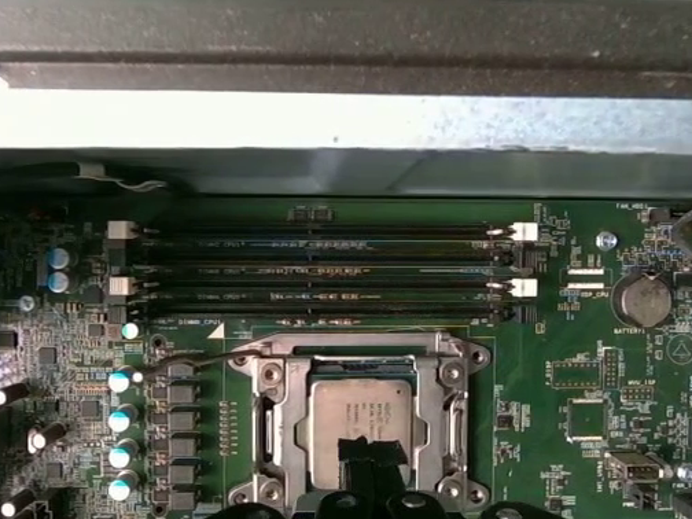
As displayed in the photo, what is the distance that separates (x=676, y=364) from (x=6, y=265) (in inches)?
10.66

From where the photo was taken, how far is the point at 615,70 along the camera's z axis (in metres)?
0.066

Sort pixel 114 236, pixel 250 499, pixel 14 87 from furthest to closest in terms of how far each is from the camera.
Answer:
pixel 250 499
pixel 114 236
pixel 14 87

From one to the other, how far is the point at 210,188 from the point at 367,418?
4.17 inches

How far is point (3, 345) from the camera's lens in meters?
0.207

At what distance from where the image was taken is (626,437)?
0.729 ft

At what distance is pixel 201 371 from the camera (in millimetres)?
212

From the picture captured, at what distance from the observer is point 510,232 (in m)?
0.202

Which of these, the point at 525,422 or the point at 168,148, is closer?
the point at 168,148

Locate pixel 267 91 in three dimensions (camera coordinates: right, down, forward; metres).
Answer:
(-0.009, -0.020, 0.064)

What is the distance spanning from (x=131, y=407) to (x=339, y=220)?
4.28 inches

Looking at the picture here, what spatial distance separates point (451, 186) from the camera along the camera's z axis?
0.621 ft

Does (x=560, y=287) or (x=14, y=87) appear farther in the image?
(x=560, y=287)

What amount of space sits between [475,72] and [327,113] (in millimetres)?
19

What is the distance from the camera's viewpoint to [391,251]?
21.3 cm

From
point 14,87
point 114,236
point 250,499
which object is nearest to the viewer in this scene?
point 14,87

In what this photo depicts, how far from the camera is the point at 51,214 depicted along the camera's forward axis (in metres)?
0.208

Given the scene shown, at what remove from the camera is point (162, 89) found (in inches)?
2.48

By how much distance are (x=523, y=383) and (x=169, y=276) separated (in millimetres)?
146

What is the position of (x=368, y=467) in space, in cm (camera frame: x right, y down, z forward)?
(0.6, 5.2, 13.7)

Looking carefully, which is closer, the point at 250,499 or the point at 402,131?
the point at 402,131

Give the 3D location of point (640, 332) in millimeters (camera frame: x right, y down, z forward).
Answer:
(120, 30, 222)

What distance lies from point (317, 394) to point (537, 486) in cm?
9.8
